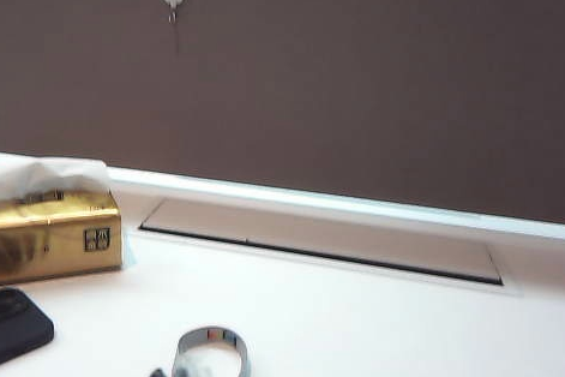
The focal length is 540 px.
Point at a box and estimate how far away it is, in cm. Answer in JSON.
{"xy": [55, 233], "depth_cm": 47.7}
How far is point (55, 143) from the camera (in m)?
0.728
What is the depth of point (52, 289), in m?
0.476
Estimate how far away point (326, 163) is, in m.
0.653
